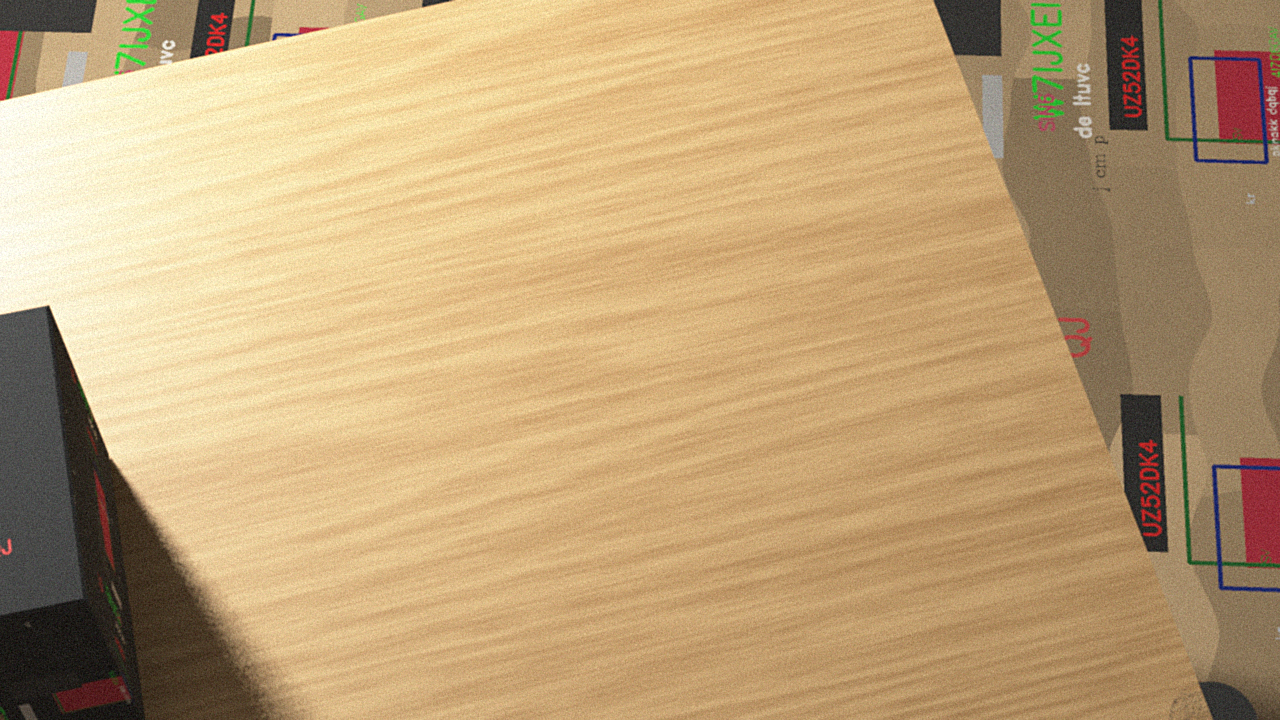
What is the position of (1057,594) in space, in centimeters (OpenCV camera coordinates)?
(10.1, 5.7, 68.6)

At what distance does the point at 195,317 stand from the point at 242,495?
0.05 meters

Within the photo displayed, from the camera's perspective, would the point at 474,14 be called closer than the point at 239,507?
No

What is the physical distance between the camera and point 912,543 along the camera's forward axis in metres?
0.69

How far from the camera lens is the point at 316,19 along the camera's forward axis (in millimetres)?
1368

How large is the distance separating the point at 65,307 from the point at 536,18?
15.1 cm

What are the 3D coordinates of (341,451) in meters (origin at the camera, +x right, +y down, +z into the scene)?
(-0.075, 0.023, 0.711)

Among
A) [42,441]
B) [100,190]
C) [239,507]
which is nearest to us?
[42,441]

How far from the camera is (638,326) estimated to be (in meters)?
0.73

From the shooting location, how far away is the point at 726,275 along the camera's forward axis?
734 mm

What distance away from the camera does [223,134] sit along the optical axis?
759 millimetres

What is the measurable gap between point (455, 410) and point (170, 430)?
7.2 cm

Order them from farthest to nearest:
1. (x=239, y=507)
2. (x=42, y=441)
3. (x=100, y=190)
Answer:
(x=100, y=190) → (x=239, y=507) → (x=42, y=441)

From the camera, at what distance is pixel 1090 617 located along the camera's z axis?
26.90 inches

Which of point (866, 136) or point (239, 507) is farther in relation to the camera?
point (866, 136)

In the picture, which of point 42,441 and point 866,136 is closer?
point 42,441

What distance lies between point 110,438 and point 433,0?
2.254ft

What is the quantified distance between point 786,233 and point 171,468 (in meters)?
0.17

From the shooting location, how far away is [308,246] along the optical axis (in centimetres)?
74.1

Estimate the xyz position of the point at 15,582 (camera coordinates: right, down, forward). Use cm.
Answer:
(-13.5, 4.8, 61.2)

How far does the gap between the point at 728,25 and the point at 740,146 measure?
40mm

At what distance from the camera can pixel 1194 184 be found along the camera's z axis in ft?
4.29

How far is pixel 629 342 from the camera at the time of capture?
2.376 feet
